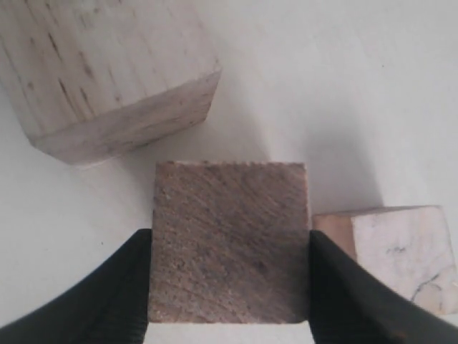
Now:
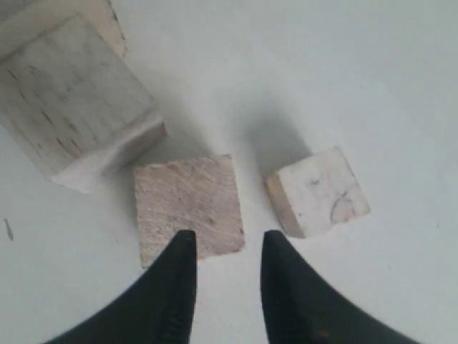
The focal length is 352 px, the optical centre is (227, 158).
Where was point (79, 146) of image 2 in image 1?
[91, 103]
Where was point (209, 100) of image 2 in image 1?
[270, 91]
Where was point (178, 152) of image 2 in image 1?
[213, 146]
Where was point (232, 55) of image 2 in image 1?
[315, 43]
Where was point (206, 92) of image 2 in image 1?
[269, 80]
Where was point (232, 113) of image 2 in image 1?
[295, 117]
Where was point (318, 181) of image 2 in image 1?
[404, 248]
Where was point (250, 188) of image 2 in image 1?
hidden
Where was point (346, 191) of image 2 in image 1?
[438, 274]
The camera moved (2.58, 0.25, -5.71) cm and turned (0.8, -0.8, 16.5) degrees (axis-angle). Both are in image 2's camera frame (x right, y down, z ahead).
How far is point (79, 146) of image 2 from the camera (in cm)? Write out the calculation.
In image 1: (91, 103)
Lens distortion: small
Corrected for the turn = (91, 103) rotated by (-0.8, 0.8, -16.5) degrees = (87, 148)
Parallax in x = 87 - 79 = 8 px, too small to triangulate
Estimated depth ≈ 15.5 cm
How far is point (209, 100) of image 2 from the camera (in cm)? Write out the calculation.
In image 1: (270, 91)
Lens distortion: small
Corrected for the turn = (270, 91) rotated by (-0.8, 0.8, -16.5) degrees = (255, 86)
Parallax in x = 255 - 209 = 46 px
Pixels from centre = 255 - 227 = 28 px
Depth = (focal length · move right - pixels from centre · move ahead) / parallax = (352 · 2.58 - 28 · (-5.71)) / 46 = (908.16 - (-159.88)) / 46 = 1068.04 / 46 = 23.2 cm
